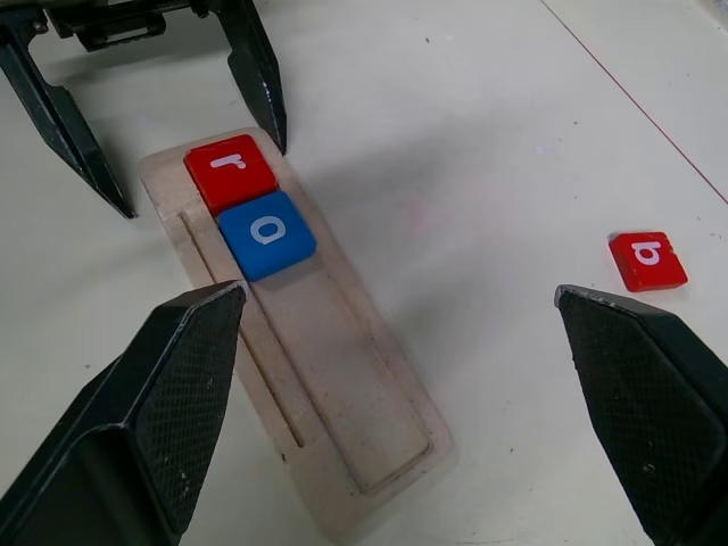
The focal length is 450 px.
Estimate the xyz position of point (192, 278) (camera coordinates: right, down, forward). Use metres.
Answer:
(-0.071, 0.003, 0.192)

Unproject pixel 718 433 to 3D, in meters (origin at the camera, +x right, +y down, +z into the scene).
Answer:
(0.046, 0.021, 0.057)

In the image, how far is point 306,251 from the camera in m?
0.199

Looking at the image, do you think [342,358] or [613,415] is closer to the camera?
[613,415]

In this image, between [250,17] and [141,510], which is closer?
[141,510]

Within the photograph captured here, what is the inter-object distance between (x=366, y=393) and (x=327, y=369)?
0.020 meters

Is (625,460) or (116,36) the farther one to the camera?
(116,36)

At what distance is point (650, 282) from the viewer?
0.242 meters

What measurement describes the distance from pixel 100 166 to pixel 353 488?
16.7 centimetres

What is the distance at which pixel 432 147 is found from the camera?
26.4 cm

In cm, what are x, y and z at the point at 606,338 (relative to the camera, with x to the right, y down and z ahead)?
(4.6, 1.2, 8.2)

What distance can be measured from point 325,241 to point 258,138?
65 millimetres

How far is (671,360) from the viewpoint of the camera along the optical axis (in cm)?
6.6

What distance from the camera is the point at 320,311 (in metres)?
0.200

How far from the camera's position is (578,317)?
3.67 inches

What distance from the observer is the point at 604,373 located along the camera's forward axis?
0.271 ft

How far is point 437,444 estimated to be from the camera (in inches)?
7.57

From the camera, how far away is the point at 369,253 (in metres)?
0.224

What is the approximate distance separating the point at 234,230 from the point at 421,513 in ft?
0.460

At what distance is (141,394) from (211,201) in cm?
14.9

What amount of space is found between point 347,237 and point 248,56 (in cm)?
9.7
